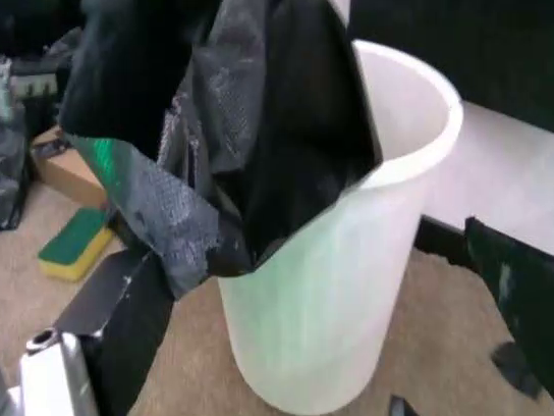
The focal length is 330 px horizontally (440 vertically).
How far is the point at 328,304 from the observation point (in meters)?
0.276

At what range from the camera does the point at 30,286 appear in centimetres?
52.7

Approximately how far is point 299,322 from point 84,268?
41.0 centimetres

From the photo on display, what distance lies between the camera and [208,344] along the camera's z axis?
45.4 centimetres

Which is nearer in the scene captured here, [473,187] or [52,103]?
[473,187]

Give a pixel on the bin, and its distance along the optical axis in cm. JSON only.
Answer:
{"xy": [325, 284], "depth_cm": 26.4}

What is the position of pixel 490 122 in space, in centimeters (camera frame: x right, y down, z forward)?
(28.7, -8.6, 43.4)

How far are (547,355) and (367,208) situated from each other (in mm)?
148

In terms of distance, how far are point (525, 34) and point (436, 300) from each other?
0.937ft

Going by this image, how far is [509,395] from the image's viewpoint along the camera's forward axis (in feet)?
1.277

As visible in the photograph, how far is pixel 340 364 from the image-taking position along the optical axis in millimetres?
325

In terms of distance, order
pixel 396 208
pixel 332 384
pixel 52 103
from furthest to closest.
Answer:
pixel 52 103
pixel 332 384
pixel 396 208

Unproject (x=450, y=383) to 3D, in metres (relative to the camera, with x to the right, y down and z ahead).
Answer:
(0.219, 0.166, 0.401)

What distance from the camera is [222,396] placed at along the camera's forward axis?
404 millimetres

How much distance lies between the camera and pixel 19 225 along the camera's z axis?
0.619 m

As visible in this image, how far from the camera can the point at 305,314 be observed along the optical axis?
286 mm

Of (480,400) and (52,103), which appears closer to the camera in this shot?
(480,400)

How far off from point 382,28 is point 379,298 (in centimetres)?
28.5
